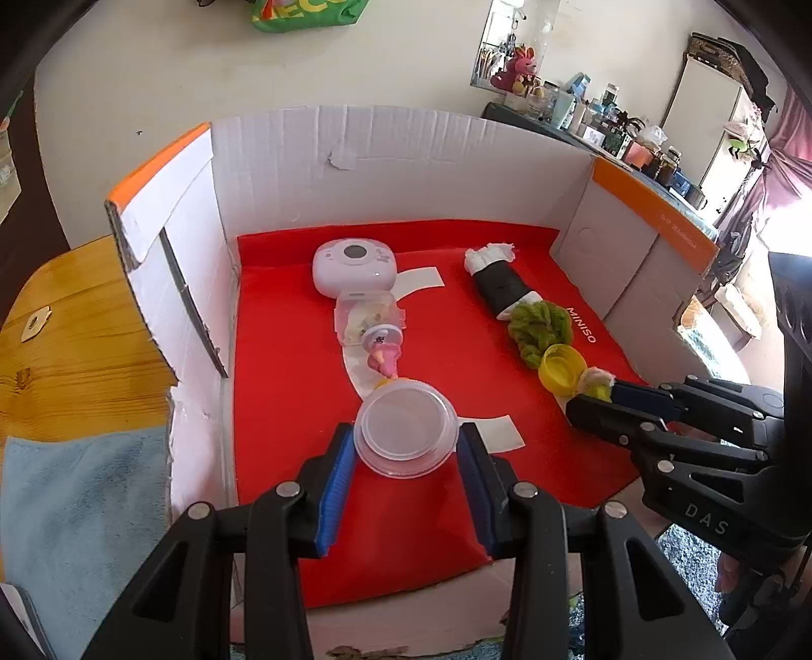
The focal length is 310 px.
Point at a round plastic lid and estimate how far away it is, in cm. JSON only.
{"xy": [407, 427], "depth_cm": 12.3}
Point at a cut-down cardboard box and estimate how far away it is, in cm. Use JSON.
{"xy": [272, 170], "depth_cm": 14.6}
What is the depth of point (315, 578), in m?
0.092
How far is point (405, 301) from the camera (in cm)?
19.4
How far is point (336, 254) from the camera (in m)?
0.174
